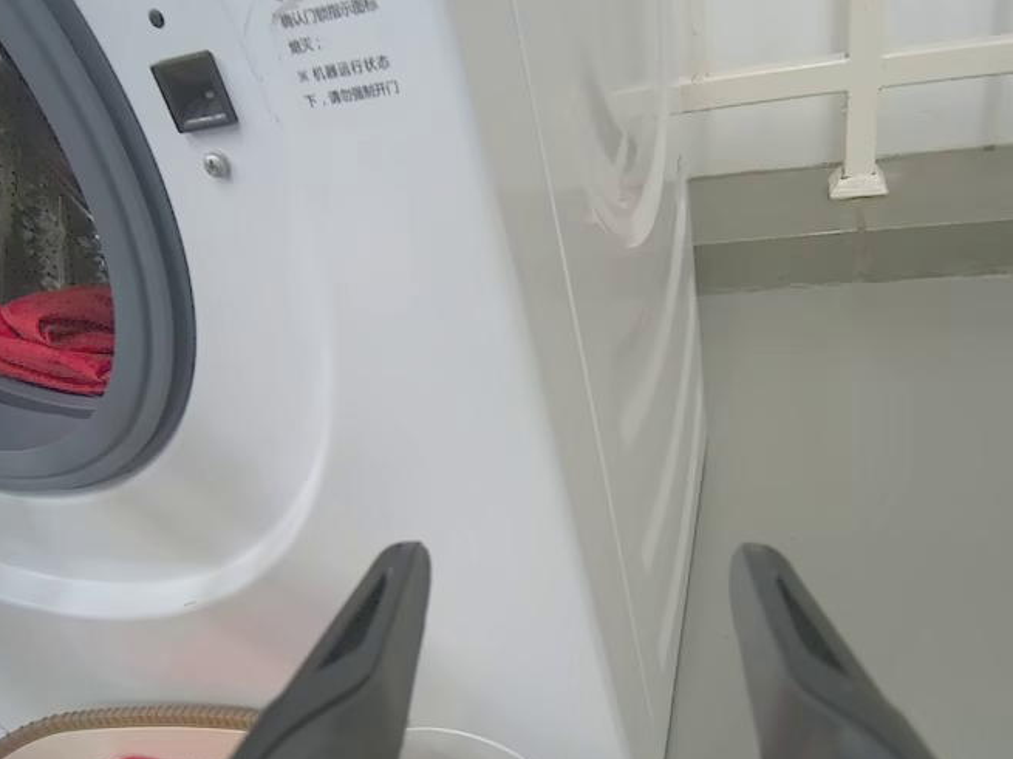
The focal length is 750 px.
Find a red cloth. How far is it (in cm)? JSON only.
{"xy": [36, 340], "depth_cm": 40.1}
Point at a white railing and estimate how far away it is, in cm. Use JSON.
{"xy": [874, 67], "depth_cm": 84.0}
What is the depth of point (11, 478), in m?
0.380
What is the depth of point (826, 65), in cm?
85.3
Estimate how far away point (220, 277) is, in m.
0.270
